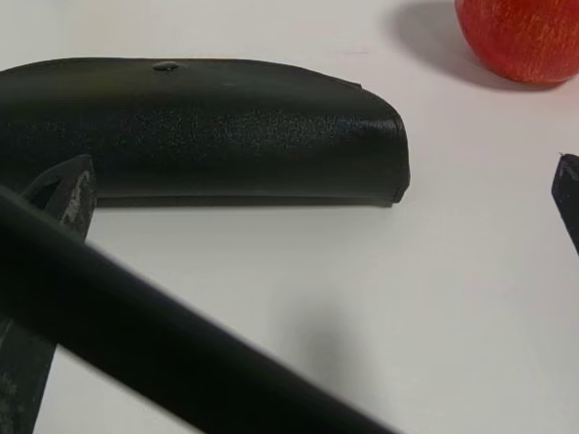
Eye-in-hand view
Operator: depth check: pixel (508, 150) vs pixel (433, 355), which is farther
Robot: Pixel (508, 150) is deeper.
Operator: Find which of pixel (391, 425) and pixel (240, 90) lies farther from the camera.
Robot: The farther one is pixel (240, 90).
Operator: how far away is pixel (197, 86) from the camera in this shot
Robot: The camera is 0.229 m from pixel (197, 86).
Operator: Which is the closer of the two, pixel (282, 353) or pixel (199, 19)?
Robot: Pixel (282, 353).
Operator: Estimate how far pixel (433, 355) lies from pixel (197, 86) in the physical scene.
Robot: Roughly 0.124 m in a straight line.
